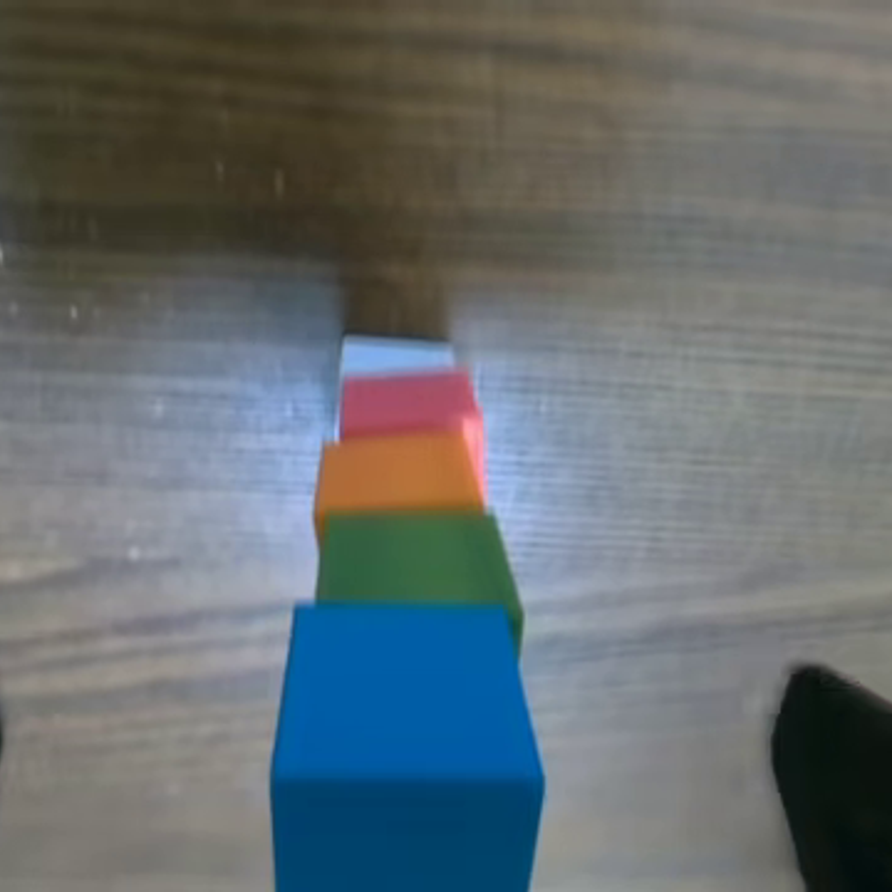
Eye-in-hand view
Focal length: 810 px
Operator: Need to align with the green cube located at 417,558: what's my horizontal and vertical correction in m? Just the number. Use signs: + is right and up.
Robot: (+0.004, +0.008)
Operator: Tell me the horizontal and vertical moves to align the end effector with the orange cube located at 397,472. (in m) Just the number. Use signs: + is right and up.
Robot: (+0.002, +0.010)
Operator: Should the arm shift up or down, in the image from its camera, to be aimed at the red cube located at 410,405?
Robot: up
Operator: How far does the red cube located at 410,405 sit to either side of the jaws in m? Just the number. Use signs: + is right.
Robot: +0.004
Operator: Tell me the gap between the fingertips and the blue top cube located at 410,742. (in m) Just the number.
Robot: 0.023
